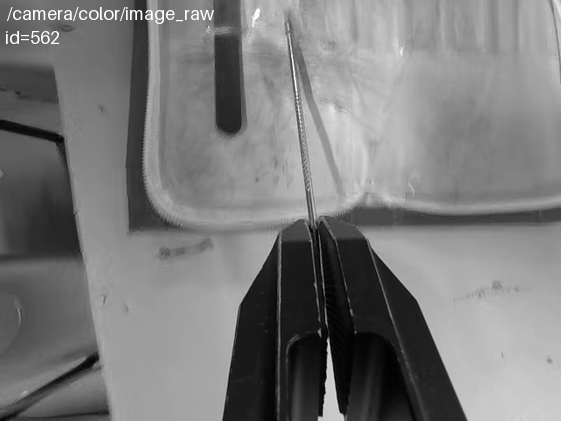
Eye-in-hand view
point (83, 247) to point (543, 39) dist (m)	0.201
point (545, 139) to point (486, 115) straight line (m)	0.028
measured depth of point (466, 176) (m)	0.137
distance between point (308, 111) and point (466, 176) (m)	0.068
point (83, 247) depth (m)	0.125
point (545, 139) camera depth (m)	0.141
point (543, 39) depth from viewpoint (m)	0.143
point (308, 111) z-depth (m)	0.132
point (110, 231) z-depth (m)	0.126
